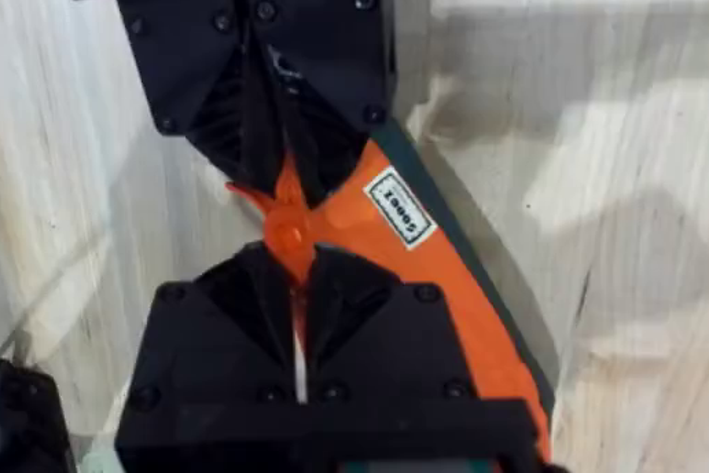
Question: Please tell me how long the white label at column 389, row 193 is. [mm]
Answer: About 37 millimeters.

